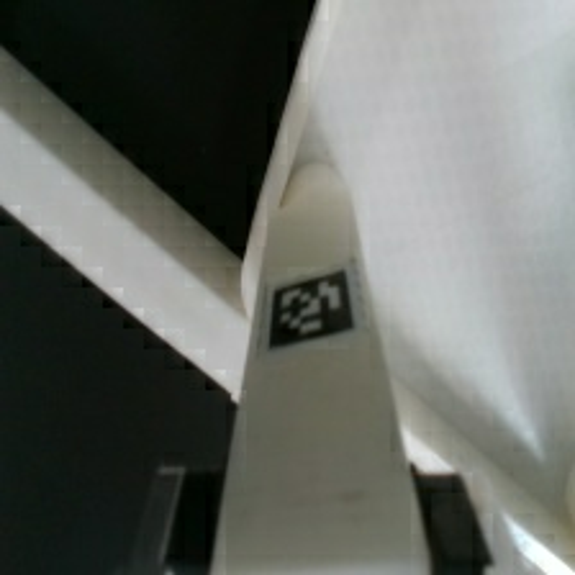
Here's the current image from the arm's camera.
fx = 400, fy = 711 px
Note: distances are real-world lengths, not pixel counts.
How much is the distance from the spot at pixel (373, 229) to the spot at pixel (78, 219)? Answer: A straight line from the spot at pixel (373, 229) to the spot at pixel (78, 219) would be 12.2 cm long.
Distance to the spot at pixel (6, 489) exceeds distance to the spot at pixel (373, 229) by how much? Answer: The camera's distance to the spot at pixel (6, 489) is greater than its distance to the spot at pixel (373, 229) by 3.8 cm.
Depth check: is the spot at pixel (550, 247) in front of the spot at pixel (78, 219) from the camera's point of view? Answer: no
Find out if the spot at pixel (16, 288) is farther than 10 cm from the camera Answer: yes
